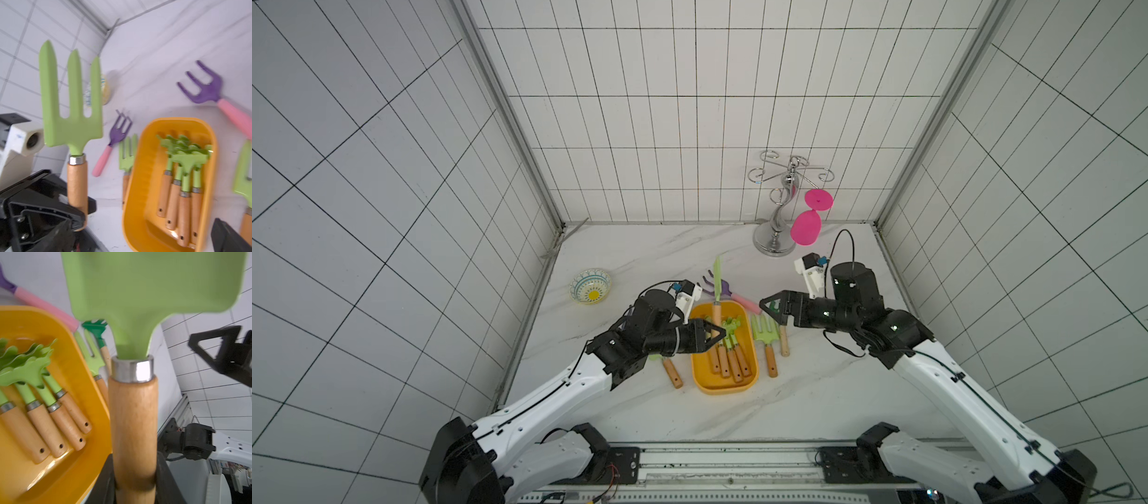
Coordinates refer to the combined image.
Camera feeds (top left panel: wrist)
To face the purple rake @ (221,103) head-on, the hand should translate 5.8 inches to the right and 0.1 inches up.
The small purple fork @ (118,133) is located 17.1 inches from the end effector's fingertips.
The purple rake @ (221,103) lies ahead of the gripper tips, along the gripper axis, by 9.8 inches.
